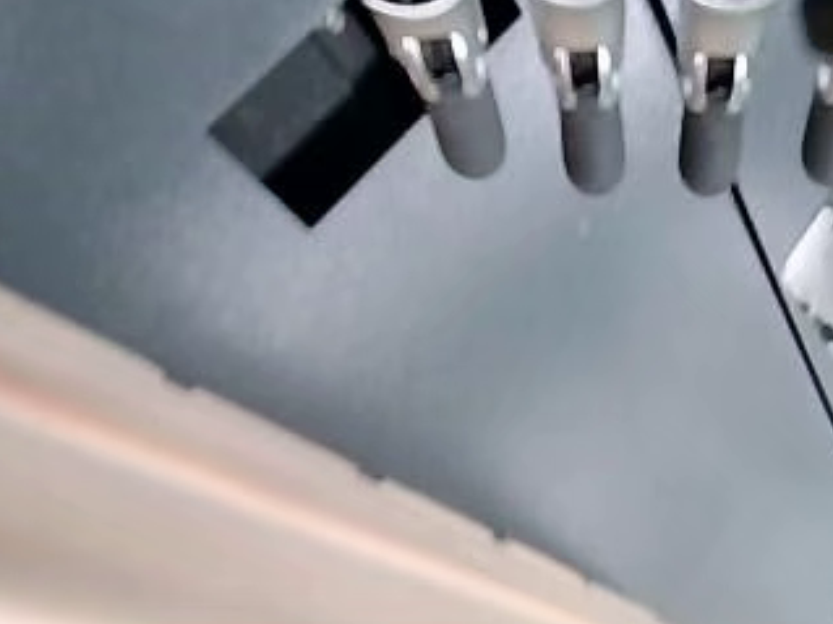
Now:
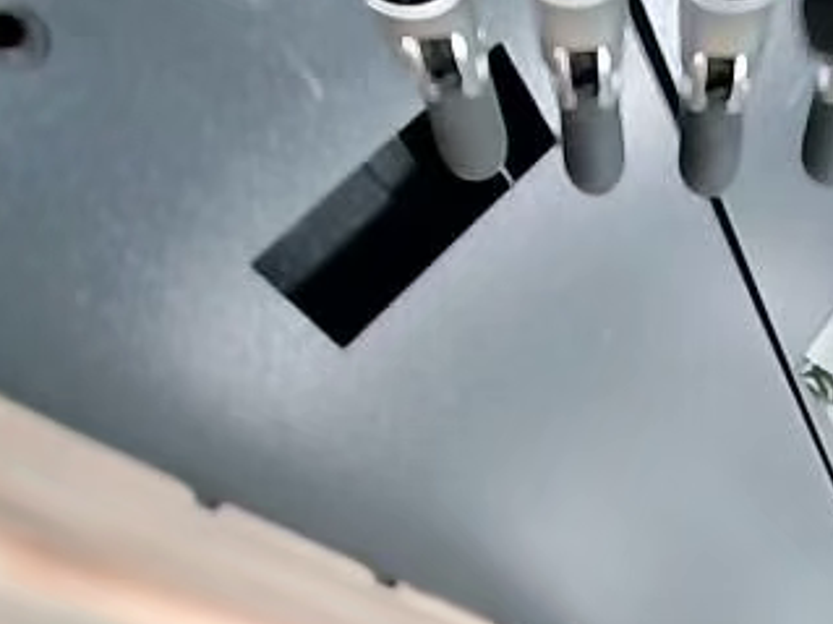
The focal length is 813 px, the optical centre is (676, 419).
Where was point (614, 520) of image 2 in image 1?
[600, 424]
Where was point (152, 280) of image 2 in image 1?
[102, 142]
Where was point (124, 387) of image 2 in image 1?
[80, 257]
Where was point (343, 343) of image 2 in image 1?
[308, 221]
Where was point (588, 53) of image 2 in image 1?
on the gripper
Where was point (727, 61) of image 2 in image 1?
on the gripper
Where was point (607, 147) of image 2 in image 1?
on the gripper
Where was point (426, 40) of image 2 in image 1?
on the gripper
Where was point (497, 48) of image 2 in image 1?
out of view
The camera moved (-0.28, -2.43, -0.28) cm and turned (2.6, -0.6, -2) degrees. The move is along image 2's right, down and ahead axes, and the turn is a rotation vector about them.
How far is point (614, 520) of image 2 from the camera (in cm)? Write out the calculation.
In image 1: (600, 424)
Lens distortion: small
Without the rotation = (600, 424) rotated by (-2.6, 0.6, 2) degrees = (608, 458)
Parallax in y = 458 − 520 = -62 px
Pixels from centre = 458 − 419 = 39 px
Depth = (focal length × move down − pixels from centre × move ahead) ÷ parallax = (813 × (-2.43) − 39 × (-0.28)) ÷ (-62) = (-1975.59 − (-10.92)) ÷ (-62) = -1964.67 ÷ (-62) = 31.7 cm
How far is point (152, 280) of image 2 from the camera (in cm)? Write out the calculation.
In image 1: (102, 142)
Lens distortion: small
Without the rotation = (102, 142) rotated by (-2.6, 0.6, 2) degrees = (132, 165)
Parallax in y = 165 − 280 = -115 px
Pixels from centre = 165 − 419 = -254 px
Depth = (focal length × move down − pixels from centre × move ahead) ÷ parallax = (813 × (-2.43) − (-254) × (-0.28)) ÷ (-115) = (-1975.59 − 71.12) ÷ (-115) = -2046.71 ÷ (-115) = 17.8 cm
